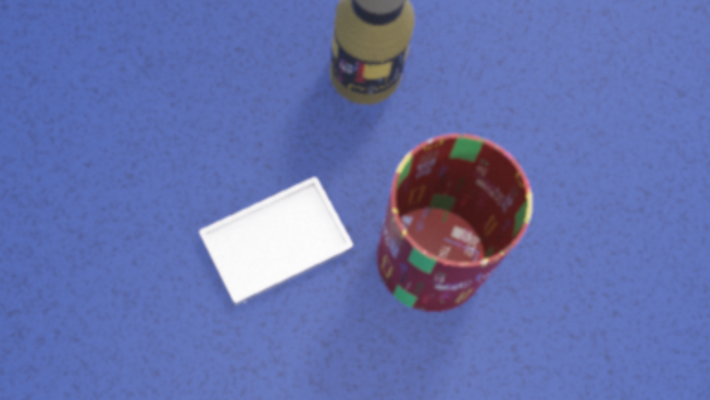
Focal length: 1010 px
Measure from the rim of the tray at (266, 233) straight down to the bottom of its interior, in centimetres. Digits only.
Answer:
0.8
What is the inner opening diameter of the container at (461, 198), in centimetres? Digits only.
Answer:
6.7
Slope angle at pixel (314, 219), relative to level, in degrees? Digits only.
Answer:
0
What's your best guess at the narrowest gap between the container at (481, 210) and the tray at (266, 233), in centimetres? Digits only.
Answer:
1.6
